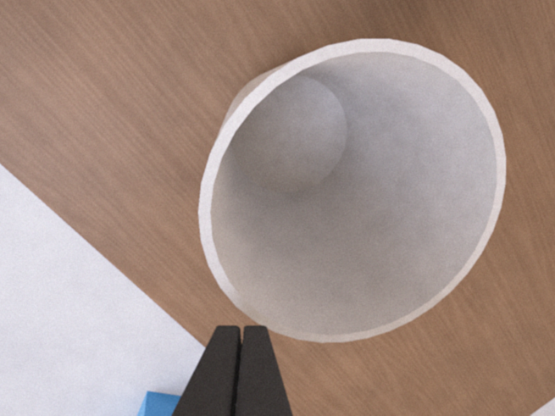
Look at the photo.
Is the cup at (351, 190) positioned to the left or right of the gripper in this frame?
Right
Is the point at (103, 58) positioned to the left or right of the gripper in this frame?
Left
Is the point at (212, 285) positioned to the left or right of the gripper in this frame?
Left
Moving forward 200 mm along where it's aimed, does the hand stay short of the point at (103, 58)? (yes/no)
No
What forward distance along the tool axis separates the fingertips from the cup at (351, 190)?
9.1 cm
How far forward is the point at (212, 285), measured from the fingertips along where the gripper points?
8.4 cm
